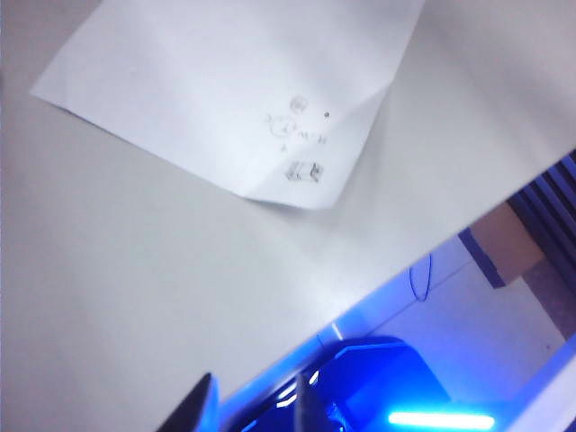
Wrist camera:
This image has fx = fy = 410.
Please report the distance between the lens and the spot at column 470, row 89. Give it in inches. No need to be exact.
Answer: 13 inches
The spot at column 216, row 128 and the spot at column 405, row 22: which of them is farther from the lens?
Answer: the spot at column 405, row 22
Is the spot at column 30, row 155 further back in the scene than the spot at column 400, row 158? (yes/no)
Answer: no
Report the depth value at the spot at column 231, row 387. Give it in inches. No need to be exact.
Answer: 9 inches
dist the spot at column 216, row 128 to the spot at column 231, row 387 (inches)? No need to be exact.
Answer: 6 inches
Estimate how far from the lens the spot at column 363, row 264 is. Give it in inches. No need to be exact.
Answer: 11 inches
